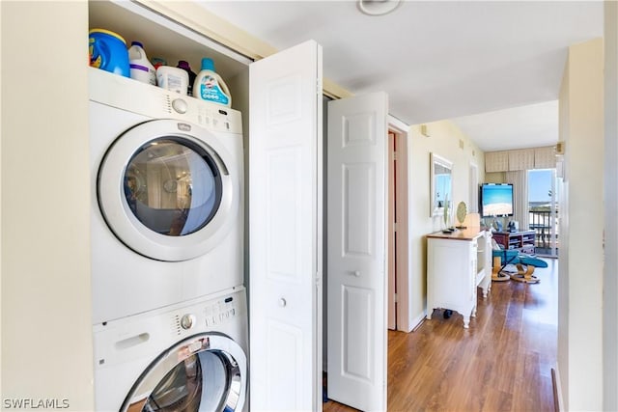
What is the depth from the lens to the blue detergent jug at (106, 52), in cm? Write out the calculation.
Opposite edges: (109, 30), (109, 72)
Real size across the line of sight ≈ 14.4 cm
Size in pixels = 72 − 30 = 42 px
Focal length ≈ 280 px
Distance from the camera = focal length × real size / size in pixels = 280 × 14.4 / 42 = 96.0 cm
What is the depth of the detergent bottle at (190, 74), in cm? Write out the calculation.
Opposite edges: (178, 61), (192, 94)
Real size across the line of sight ≈ 16.1 cm
Size in pixels = √((192 − 178)² + (94 − 61)²) = 36 px
Distance from the camera = focal length × real size / size in pixels = 280 × 16.1 / 36 = 125.2 cm
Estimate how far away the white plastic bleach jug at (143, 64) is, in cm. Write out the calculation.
Opposite edges: (139, 42), (143, 82)
Real size across the line of sight ≈ 15.6 cm
Size in pixels = √((143 − 139)² + (82 − 42)²) = 40 px
Distance from the camera = focal length × real size / size in pixels = 280 × 15.6 / 40 = 109.2 cm
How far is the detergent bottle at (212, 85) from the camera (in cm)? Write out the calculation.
Opposite edges: (210, 58), (210, 101)
Real size across the line of sight ≈ 19.5 cm
Size in pixels = 101 − 58 = 43 px
Distance from the camera = focal length × real size / size in pixels = 280 × 19.5 / 43 = 127.0 cm
